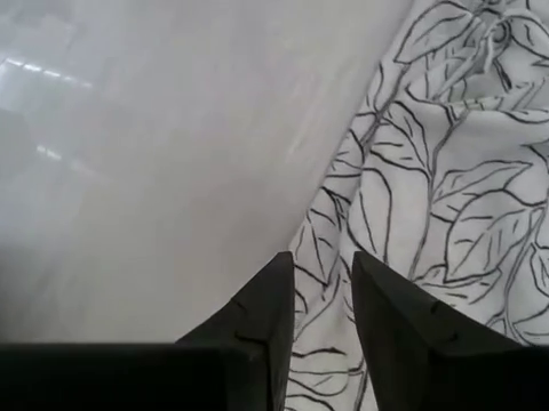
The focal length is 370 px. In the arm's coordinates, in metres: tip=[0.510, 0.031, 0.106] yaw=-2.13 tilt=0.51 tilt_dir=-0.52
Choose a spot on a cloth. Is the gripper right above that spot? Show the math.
Cloth: at (485, 188)
Spot straight below the gripper: (308, 268)
Error right in the image ~ 0.091 m
Error up in the image ~ 0.041 m
Image right, in the arm's axes = (cos(yaw), sin(yaw)) = (cos(-2.13), sin(-2.13)) = (-0.531, -0.848)
Image up, in the arm's axes = (-sin(yaw), cos(yaw)) = (0.848, -0.531)
Move = error right * image right + error up * image up = 0.091 * (-0.531, -0.848) + 0.041 * (0.848, -0.531) = (-0.014, -0.099) m
Goal = tip + move = (0.510, 0.031) + (-0.014, -0.099) = (0.496, -0.068) m
Distance to move = sqrt((-0.014)**2 + (-0.099)**2) = 0.100 m
Lined up (within 0.02 m)? 0.100 >= 0.02, so no
